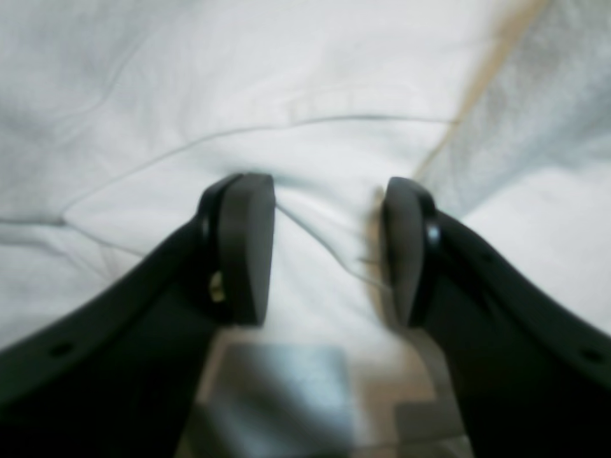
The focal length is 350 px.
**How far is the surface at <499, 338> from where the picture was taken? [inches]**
2.6 in

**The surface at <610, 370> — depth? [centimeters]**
4.8 cm

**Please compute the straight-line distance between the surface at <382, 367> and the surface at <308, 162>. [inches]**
3.0 in

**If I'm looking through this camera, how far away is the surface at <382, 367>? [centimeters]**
11.6 cm

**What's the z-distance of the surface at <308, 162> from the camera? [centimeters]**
12.9 cm

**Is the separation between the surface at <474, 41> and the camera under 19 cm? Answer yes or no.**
Yes

